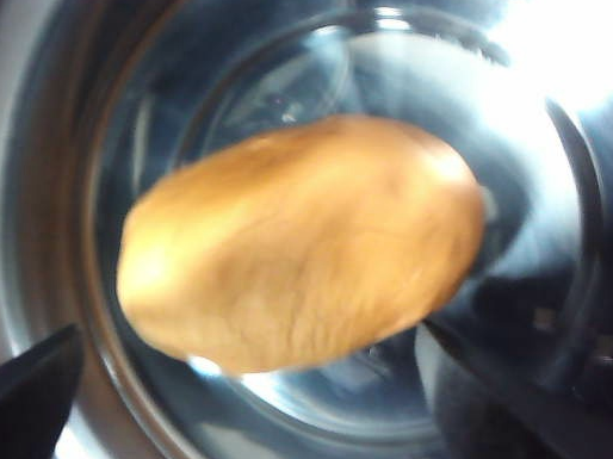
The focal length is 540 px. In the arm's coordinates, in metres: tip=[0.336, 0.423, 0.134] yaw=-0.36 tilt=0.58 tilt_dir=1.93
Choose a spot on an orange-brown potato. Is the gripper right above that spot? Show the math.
Orange-brown potato: at (307, 243)
Where the gripper would land: (254, 340)
Error right in the picture ≈ 0.015 m
Error up in the picture ≈ 0.023 m
Picture right, in the arm's axes = (cos(yaw), sin(yaw)) = (cos(-0.36), sin(-0.36)) = (0.936, -0.352)
Picture up, in the arm's axes = (-sin(yaw), cos(yaw)) = (0.352, 0.936)
Move = error right × picture right + error up × picture up = 0.015 × (0.936, -0.352) + 0.023 × (0.352, 0.936) = (0.022, 0.016) m
Goal = tip + move = (0.336, 0.423) + (0.022, 0.016) = (0.358, 0.439) m
Length of the move = √(0.022² + 0.016²) = 0.027 m
Lined up (within 0.02 m)? 0.027 ≥ 0.02, so no
